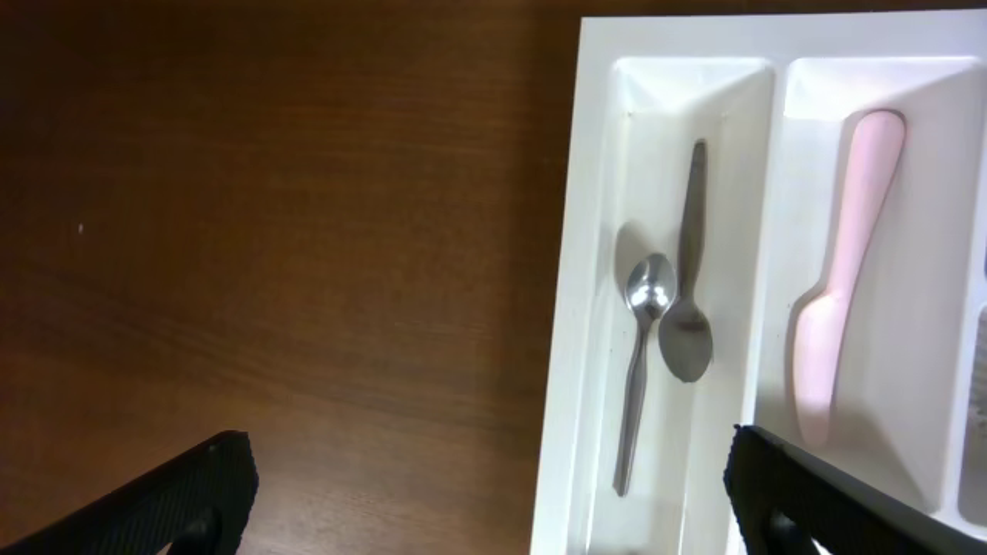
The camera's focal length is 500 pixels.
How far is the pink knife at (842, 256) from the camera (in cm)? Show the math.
Real size ≈ 16.7 cm
Edge pixels: (799, 426), (881, 111)
Size in pixels = √((881 − 799)² + (426 − 111)²) = 325 px
Depth = focal length × real size ÷ size in pixels = 500 × 16.7 ÷ 325 = 25.7 cm
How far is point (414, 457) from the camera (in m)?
0.318
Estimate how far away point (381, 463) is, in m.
0.322
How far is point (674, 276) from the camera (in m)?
0.269
